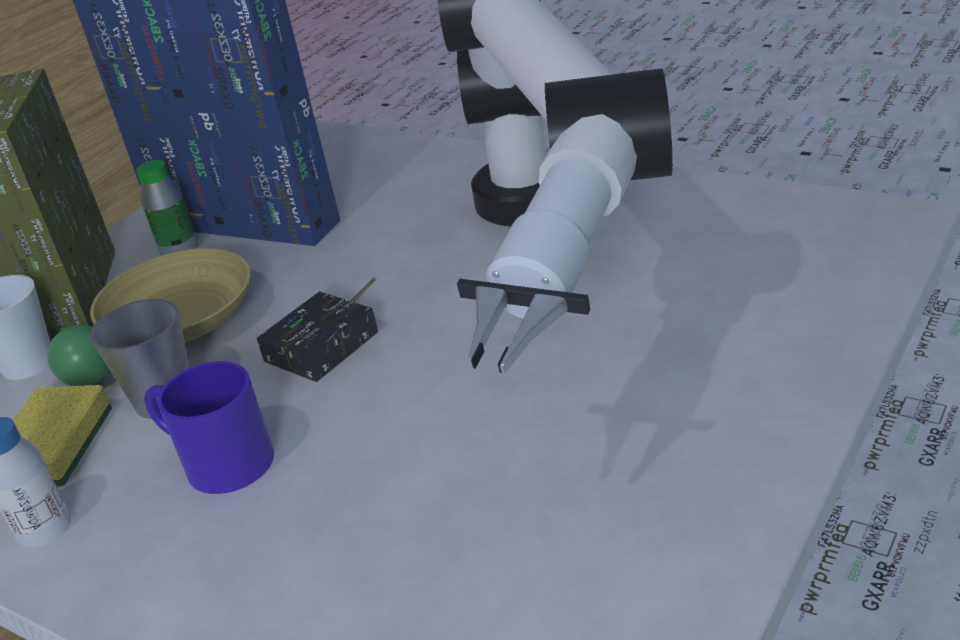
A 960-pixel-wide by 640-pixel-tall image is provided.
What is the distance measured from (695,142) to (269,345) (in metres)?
2.099

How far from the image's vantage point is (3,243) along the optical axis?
3.339ft

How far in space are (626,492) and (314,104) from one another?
2.880 m

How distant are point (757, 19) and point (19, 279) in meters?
2.974

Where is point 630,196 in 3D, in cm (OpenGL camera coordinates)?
(15.9, 13.0, -114.5)

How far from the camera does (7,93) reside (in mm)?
1043

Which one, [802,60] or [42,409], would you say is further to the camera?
[802,60]

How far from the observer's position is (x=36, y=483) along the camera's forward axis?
0.808 meters

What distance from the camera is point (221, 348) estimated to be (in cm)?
102.1

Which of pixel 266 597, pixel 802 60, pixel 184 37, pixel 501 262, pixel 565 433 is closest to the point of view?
pixel 501 262

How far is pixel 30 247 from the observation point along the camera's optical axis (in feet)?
3.357

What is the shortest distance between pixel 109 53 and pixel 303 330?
0.391m

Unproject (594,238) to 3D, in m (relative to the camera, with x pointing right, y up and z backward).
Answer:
(0.115, 0.082, -1.086)

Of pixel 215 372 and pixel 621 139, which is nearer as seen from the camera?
pixel 621 139

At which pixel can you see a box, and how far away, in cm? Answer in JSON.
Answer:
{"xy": [317, 335], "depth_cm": 96.3}

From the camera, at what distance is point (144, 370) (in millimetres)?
906

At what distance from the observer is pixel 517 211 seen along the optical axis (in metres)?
1.114

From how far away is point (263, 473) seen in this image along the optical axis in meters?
0.861
